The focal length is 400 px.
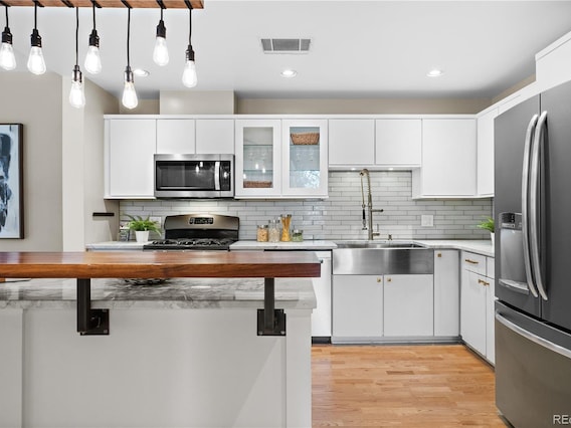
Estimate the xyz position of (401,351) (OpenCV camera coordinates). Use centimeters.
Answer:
(102, 120, 350)

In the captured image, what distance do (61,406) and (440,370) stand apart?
8.42 feet

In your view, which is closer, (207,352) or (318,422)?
(207,352)

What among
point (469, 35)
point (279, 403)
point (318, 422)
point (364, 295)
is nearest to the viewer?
point (279, 403)

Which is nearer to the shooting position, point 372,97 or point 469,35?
point 469,35

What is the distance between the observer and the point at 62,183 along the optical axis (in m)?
3.72

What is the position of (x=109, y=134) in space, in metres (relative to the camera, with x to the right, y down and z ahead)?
(-1.72, -0.78, 3.98)

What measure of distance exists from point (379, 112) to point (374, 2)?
196cm

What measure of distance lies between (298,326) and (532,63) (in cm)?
310

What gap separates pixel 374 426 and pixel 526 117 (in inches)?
72.4

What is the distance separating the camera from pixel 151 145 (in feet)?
13.0

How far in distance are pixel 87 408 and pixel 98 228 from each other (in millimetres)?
2622

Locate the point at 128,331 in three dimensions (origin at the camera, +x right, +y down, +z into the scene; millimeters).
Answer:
(-601, 448, 1560)

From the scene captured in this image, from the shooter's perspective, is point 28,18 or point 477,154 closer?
point 28,18

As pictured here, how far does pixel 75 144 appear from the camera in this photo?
3643 mm

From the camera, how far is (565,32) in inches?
105

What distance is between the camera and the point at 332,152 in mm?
3932

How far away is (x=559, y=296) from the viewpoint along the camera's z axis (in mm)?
1729

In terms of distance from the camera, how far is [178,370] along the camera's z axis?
1556mm

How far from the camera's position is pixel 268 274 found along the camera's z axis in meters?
1.25

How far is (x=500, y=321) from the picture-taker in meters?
2.23

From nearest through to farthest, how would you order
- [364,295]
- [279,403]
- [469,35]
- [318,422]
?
[279,403]
[318,422]
[469,35]
[364,295]

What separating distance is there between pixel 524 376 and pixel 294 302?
138 cm
